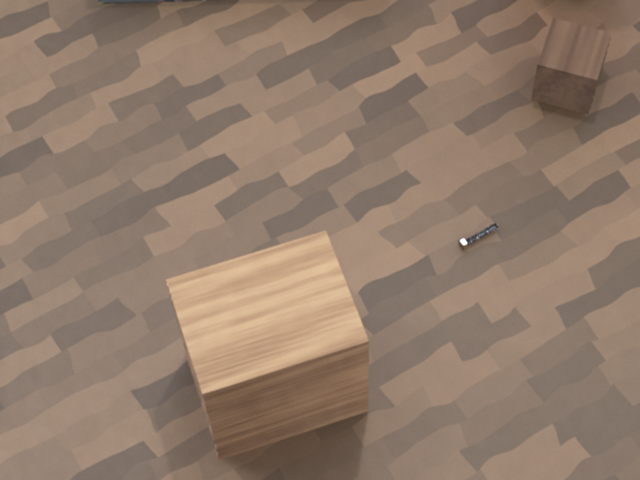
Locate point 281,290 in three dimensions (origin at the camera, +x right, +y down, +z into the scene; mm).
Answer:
(-14, 19, 527)

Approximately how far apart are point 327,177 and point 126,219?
92 millimetres

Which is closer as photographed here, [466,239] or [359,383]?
[359,383]

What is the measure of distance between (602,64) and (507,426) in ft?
0.568

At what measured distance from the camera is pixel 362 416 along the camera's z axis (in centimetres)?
57.5

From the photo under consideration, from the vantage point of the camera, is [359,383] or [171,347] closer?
[359,383]

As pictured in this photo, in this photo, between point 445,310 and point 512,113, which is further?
point 512,113

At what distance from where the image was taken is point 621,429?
57.0cm

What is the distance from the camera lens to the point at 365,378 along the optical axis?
0.545 m

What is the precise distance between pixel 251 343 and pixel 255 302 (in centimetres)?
1.7

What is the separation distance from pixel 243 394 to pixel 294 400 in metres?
0.028

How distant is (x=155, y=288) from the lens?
1.989 feet

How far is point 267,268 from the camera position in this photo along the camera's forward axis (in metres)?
0.531

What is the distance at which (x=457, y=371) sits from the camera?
1.915ft

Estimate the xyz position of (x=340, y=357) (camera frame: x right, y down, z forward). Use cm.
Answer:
(0.8, 4.4, 52.0)

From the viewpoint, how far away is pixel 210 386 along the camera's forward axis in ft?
1.669

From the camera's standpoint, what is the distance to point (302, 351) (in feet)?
1.688

